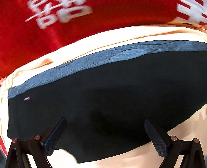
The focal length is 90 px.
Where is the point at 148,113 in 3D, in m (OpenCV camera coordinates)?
(0.082, 0.053, 0.149)

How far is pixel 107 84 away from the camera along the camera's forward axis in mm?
181

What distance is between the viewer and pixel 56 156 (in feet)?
0.506

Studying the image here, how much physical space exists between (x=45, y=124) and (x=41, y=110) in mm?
40

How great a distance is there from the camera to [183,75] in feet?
0.502

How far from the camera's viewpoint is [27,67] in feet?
0.725

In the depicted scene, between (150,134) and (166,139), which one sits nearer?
(166,139)

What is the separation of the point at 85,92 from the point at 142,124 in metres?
0.126

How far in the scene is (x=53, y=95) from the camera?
19.8cm

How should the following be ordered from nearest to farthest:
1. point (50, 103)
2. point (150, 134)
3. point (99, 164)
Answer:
1. point (150, 134)
2. point (99, 164)
3. point (50, 103)

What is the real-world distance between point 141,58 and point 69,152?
25.7 centimetres

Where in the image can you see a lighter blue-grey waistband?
(104,57)

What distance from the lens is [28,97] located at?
20.9cm

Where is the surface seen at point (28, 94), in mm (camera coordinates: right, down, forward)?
(-227, 27, 212)

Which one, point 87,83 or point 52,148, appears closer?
point 52,148

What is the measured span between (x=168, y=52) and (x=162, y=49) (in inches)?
0.67

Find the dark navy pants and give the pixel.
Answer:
(111, 96)

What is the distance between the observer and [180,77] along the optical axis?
0.154m

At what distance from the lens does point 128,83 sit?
0.173m
